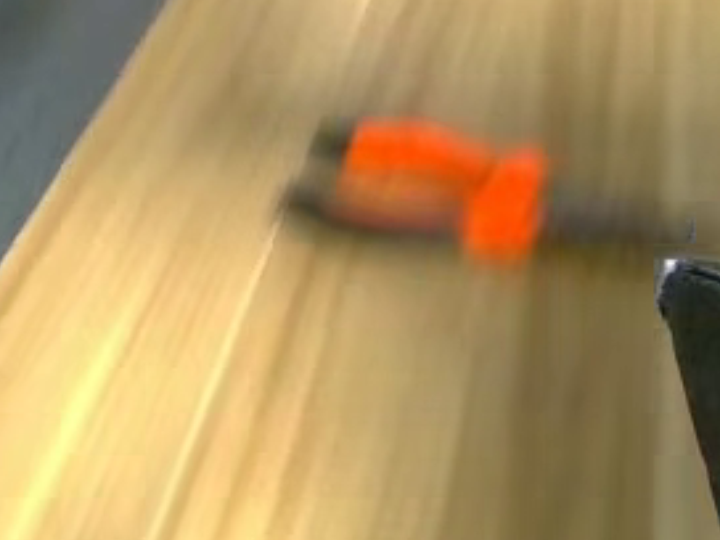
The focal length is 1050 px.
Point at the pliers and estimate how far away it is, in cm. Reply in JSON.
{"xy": [422, 181], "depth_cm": 37.5}
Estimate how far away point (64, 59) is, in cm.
40.5
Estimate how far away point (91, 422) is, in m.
0.326
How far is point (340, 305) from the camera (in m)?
0.349
